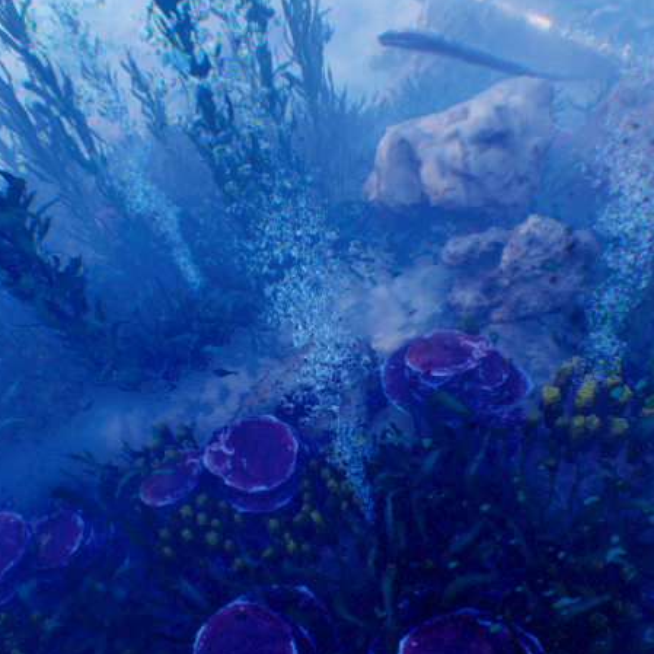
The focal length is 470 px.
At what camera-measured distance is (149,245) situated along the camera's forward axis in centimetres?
959

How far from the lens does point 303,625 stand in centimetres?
396

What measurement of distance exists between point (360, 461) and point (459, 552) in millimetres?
1601

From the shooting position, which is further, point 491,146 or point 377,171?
point 377,171

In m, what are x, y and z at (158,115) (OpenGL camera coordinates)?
(-3.44, 4.20, -9.95)

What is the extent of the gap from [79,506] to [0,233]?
364cm

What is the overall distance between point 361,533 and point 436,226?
700cm

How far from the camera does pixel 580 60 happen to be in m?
12.8

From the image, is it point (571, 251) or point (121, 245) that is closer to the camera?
point (571, 251)

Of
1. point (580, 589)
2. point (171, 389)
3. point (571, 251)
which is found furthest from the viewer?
point (171, 389)

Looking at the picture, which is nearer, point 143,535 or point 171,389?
point 143,535

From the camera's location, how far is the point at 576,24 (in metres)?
12.7

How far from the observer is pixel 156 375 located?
7457mm

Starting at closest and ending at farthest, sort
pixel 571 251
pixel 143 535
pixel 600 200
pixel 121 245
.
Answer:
1. pixel 143 535
2. pixel 571 251
3. pixel 600 200
4. pixel 121 245

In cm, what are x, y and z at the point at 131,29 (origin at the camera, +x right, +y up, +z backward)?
(-985, 1469, -2513)

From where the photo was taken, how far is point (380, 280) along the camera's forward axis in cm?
949

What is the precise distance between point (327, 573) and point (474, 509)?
5.83 feet

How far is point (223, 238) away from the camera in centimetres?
924

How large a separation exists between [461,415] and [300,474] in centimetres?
206

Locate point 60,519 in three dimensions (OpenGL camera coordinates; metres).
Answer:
(-3.33, -2.41, -5.48)

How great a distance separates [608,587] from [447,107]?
1298cm

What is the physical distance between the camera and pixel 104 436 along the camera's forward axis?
7133 mm

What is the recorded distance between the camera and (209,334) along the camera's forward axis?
7.65 m
